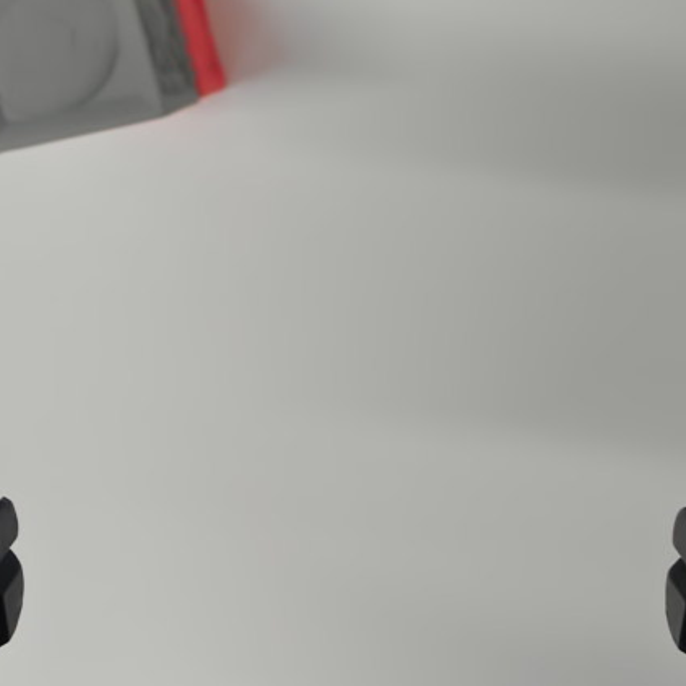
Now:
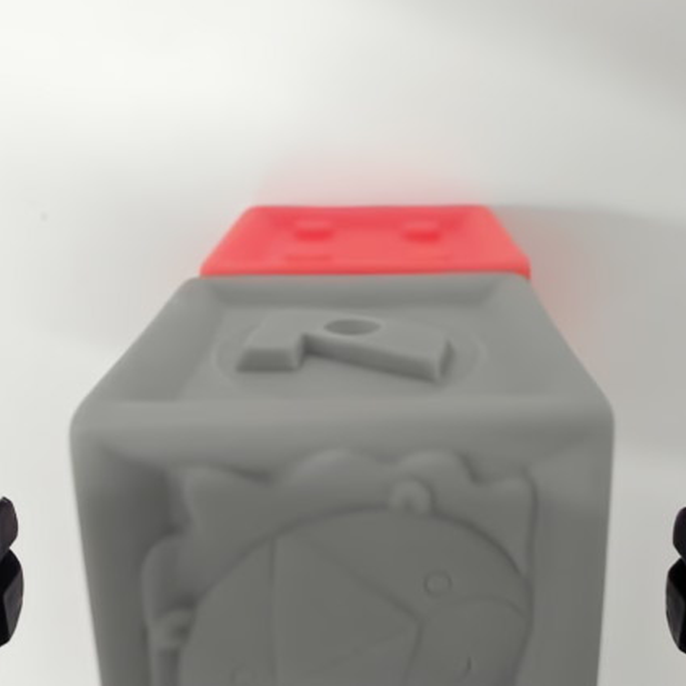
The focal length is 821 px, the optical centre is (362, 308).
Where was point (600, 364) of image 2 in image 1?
[284, 32]
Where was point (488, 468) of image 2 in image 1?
out of view
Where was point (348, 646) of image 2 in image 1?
[48, 46]
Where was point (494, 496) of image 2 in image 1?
out of view
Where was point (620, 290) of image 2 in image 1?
out of view
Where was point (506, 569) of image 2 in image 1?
out of view
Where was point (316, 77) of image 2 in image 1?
out of view
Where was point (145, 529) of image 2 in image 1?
out of view
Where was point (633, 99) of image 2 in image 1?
out of view
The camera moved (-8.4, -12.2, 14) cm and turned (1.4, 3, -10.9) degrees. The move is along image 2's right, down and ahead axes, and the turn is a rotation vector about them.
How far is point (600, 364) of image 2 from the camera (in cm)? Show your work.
In image 1: (284, 32)
Lens distortion: small
Corrected for the turn = (284, 32) rotated by (-1.4, -3, 10.9) degrees = (293, 39)
Shift in y = 39 - 364 = -325 px
Pixels from centre = 39 - 308 = -269 px
Depth = (focal length × move down - pixels from centre × move ahead) / shift = (821 × (-12.2) - (-269) × 14) / (-325) = (-10016.2 - (-3766)) / (-325) = -6250.2 / (-325) = 19.2 cm
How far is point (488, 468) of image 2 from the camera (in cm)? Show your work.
In image 1: out of view, so can't triangulate
Estimated depth ≈ 8.5 cm
